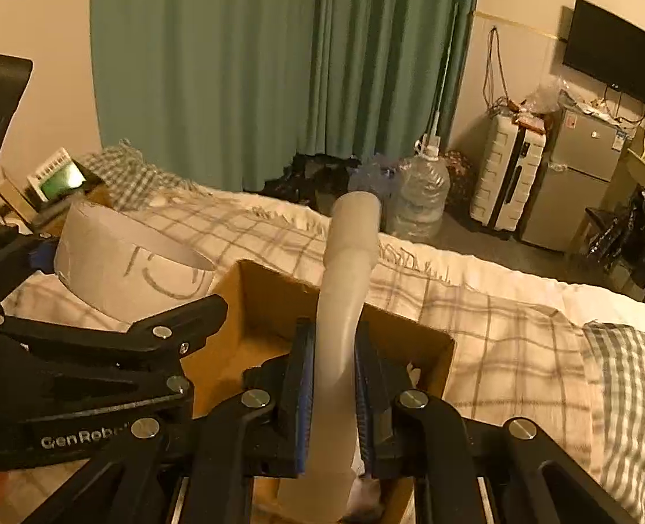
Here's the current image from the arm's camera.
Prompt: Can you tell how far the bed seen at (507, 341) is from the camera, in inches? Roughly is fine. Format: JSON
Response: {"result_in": 15}

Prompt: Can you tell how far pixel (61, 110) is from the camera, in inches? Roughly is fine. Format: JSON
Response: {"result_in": 23}

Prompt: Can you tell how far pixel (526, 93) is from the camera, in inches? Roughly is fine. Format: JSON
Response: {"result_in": 63}

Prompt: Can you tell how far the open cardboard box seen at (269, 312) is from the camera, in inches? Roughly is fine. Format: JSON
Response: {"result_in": 14}

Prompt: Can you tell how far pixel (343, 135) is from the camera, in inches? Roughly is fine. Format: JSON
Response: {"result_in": 87}

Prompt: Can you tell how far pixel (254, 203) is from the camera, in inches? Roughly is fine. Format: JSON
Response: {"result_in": 29}

